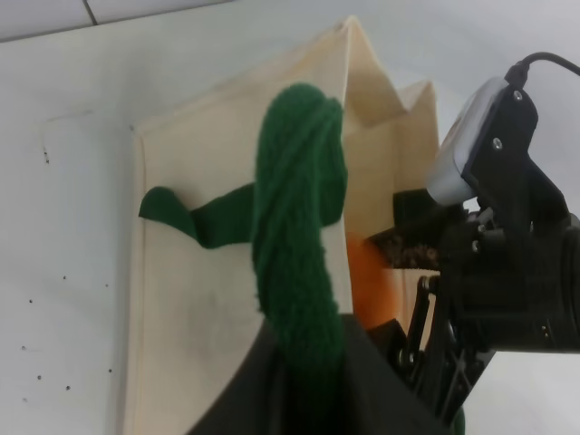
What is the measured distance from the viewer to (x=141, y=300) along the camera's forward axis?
429 mm

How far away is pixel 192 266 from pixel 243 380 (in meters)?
0.323

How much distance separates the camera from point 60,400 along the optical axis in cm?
41.3

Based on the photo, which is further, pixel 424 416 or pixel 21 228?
pixel 21 228

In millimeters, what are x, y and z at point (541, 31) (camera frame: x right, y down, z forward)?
(224, -174, 509)

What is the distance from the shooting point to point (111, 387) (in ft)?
1.373

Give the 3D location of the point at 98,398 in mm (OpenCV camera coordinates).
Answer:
(-148, 133, 416)

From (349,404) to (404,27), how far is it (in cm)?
46.0

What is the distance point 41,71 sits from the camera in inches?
17.85

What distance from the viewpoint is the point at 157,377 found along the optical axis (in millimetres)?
410

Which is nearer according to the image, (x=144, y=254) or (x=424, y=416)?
(x=424, y=416)

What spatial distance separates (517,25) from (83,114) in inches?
15.32

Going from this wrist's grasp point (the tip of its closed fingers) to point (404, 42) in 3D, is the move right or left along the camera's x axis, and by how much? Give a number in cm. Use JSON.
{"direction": "right", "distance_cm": 9.3}

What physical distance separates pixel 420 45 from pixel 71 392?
0.405 metres

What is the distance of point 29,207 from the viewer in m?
0.433

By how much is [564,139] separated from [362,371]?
1.549 feet

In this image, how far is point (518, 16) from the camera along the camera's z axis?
0.509 meters

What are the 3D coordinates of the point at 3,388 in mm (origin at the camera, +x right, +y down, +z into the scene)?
(-216, 123, 409)

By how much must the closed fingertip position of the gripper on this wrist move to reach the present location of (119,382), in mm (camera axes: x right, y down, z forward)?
(-137, 92, 296)

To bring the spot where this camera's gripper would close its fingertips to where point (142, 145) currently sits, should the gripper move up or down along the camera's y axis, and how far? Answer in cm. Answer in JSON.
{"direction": "up", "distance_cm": 9.2}

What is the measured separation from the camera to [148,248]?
431 mm

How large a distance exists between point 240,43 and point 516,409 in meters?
0.380

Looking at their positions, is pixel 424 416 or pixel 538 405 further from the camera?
pixel 538 405

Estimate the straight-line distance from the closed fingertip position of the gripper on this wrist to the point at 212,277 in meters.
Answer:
0.282

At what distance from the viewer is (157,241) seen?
42.8cm
